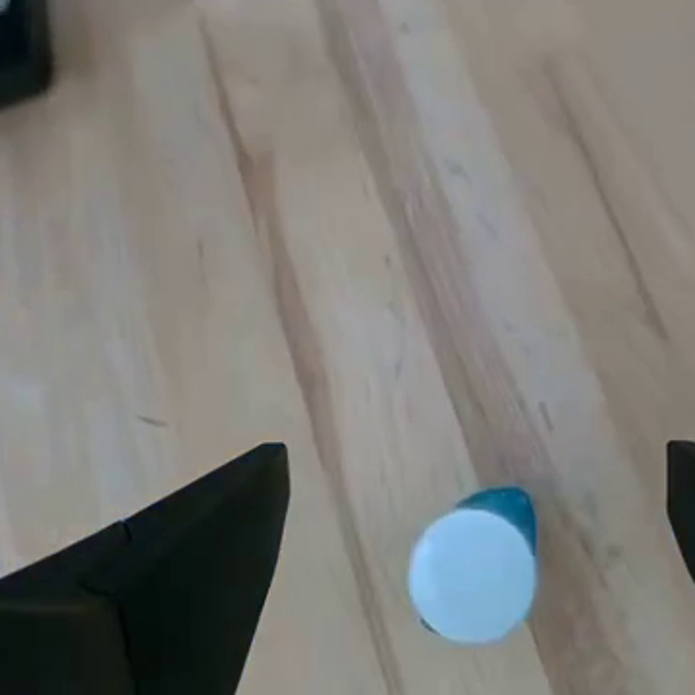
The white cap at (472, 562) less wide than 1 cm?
Nope

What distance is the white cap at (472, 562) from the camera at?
Roughly 11.2 cm

